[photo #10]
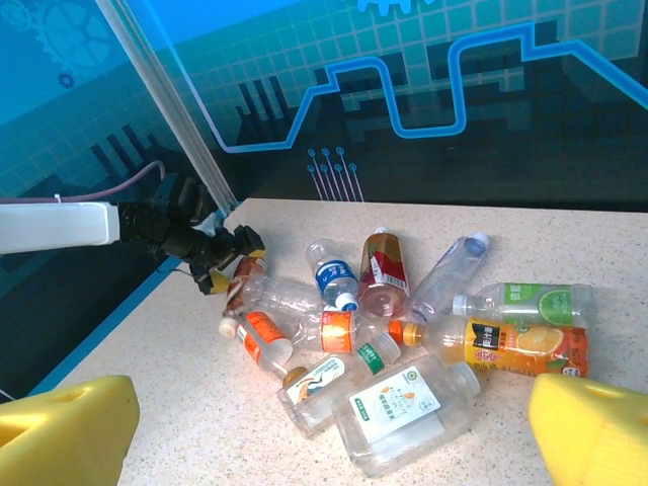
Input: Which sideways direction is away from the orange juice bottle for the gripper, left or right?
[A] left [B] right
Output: A
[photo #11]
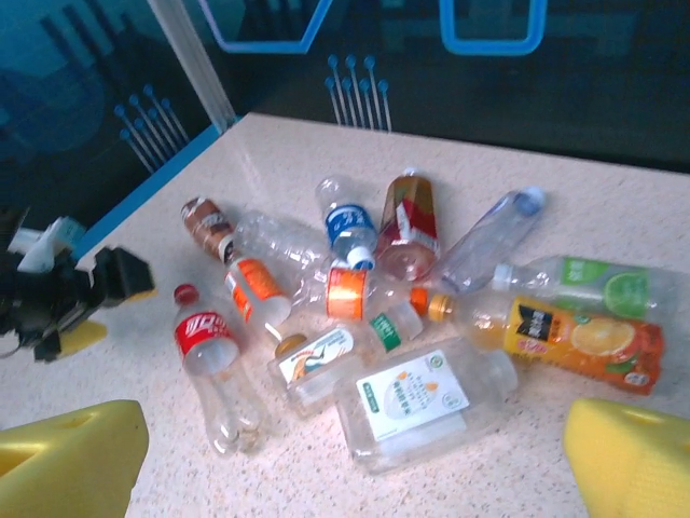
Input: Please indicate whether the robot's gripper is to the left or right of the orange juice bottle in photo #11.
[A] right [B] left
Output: B
